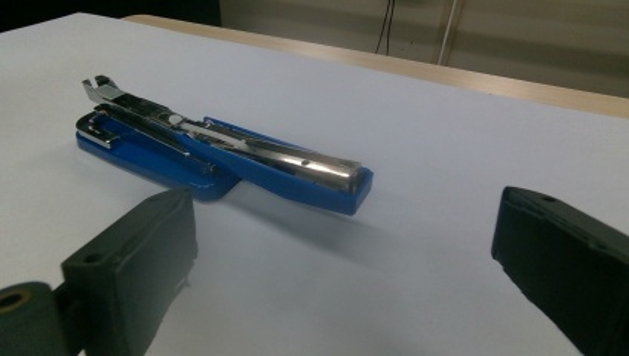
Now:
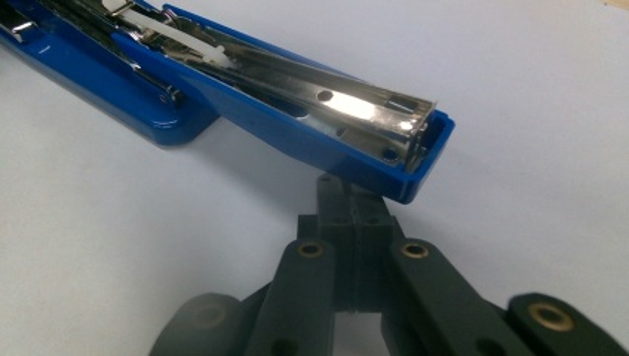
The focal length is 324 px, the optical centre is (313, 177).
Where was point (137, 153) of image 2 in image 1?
hidden
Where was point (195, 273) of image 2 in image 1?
[231, 271]
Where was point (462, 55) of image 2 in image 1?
[395, 133]
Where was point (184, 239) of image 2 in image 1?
[222, 253]
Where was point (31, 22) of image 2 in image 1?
[117, 136]
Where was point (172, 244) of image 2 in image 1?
[215, 256]
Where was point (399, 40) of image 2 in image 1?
[353, 128]
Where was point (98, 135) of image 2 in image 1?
hidden
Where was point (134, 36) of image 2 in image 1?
[190, 136]
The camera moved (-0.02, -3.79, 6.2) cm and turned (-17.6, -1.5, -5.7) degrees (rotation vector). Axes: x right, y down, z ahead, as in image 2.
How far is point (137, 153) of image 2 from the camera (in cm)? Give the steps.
Same point in image 1: hidden, so can't triangulate
Depth: about 12.3 cm
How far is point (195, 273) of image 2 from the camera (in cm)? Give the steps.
Same point in image 1: (231, 271)
Lens distortion: small
Without the rotation = (231, 271) rotated by (17.6, 1.5, 5.7) degrees = (239, 161)
Disparity in y = 161 - 273 = -112 px
Pixels from centre = 161 - 177 = -16 px
Depth = (focal length * move down - pixels from centre * move ahead) / disparity = (324 * (-3.79) - (-16) * 6.2) / (-112) = (-1227.96 - (-99.2)) / (-112) = -1128.76 / (-112) = 10.1 cm
